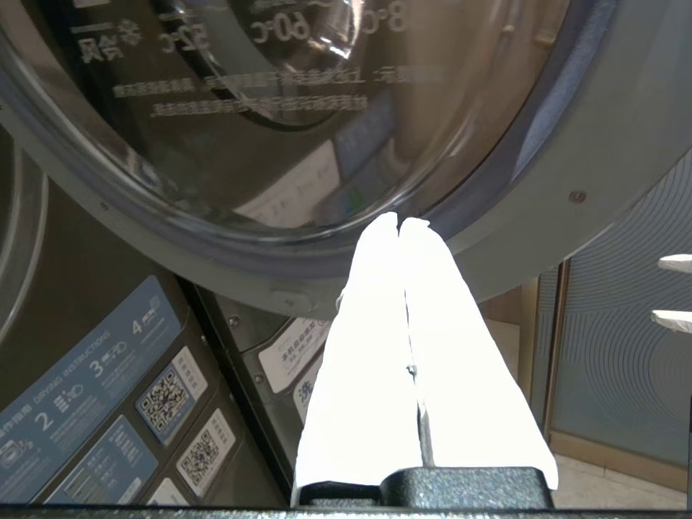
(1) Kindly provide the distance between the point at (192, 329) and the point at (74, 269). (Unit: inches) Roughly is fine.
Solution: 8
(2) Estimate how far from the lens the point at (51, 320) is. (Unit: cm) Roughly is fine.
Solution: 47
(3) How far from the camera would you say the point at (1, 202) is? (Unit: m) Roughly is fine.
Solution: 0.43
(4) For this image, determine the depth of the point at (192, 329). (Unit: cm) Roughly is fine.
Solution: 67
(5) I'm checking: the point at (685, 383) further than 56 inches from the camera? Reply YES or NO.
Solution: NO
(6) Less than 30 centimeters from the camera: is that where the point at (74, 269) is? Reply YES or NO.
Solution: NO
